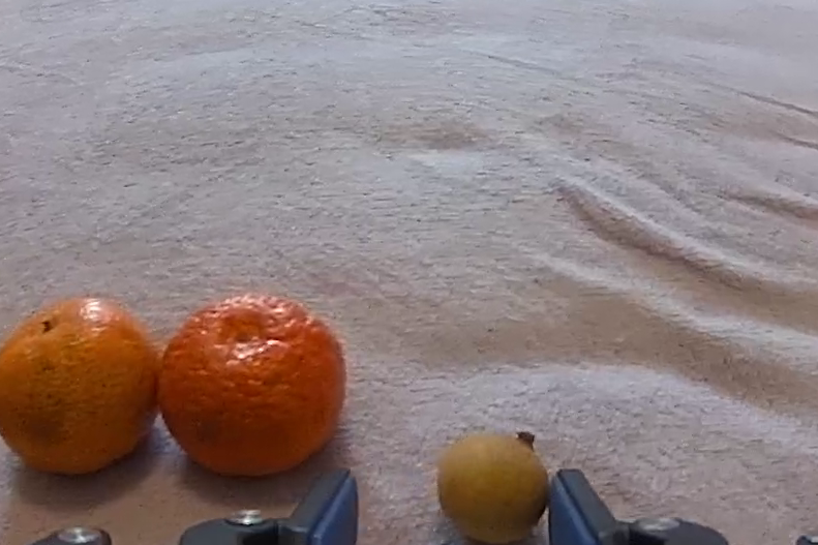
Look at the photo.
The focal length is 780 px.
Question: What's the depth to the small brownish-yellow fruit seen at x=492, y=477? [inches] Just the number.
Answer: 6.1

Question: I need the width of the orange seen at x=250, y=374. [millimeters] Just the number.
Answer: 45

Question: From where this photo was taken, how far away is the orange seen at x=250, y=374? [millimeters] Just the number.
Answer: 174

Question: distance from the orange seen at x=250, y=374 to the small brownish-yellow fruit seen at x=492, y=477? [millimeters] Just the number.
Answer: 61

